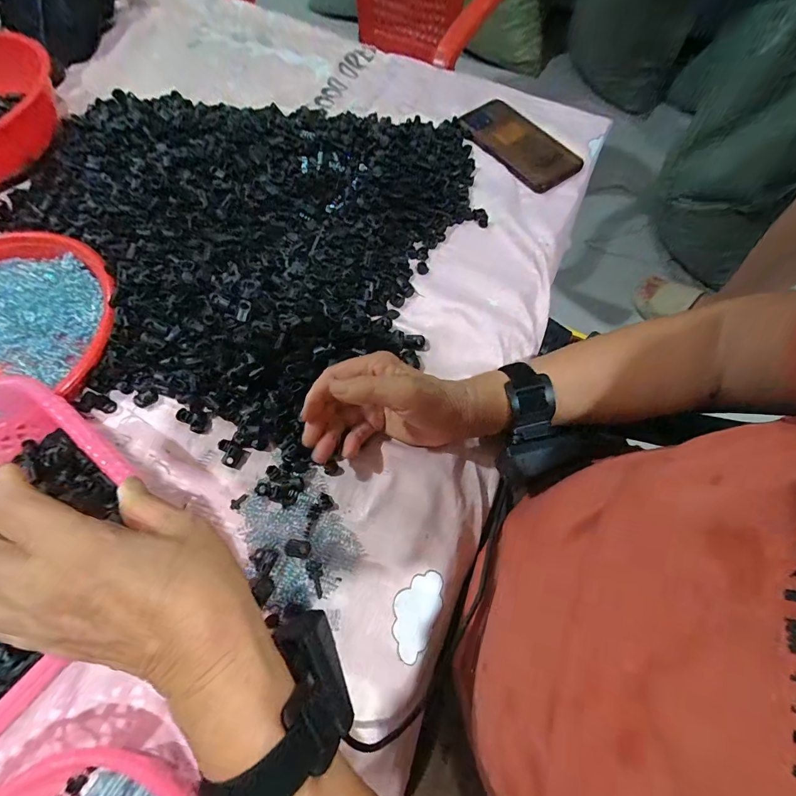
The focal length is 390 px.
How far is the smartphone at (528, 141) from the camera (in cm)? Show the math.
Edges: (470, 111), (564, 181)
Real size across the line of sight ≈ 15.1 cm
Size in pixels = √((564 - 470)² + (181 - 111)²) = 117 px
Depth = focal length · real size / size in pixels = 390 · 15.1 / 117 = 50.3 cm
